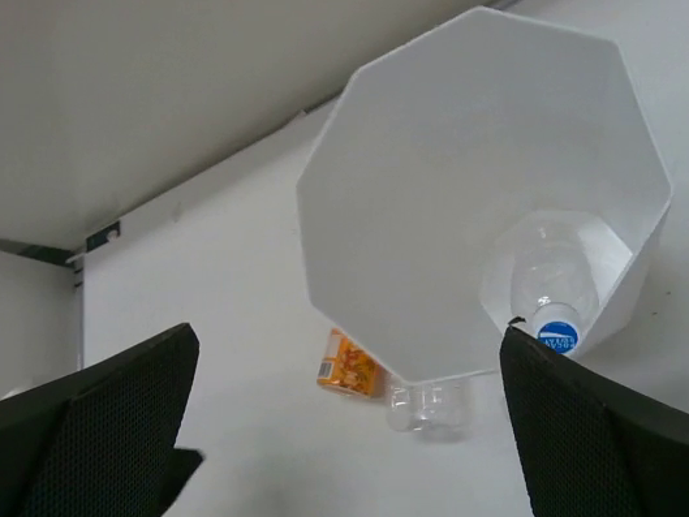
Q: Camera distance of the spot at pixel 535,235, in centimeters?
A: 53.2 centimeters
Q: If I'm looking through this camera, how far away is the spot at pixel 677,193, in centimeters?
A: 47.1 centimeters
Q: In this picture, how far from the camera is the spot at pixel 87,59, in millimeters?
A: 624 millimeters
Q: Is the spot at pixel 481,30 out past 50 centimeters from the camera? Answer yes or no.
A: No
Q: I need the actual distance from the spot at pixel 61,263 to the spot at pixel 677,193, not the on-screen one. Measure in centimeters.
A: 108.2 centimeters
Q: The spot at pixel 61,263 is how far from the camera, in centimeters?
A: 107.0 centimeters
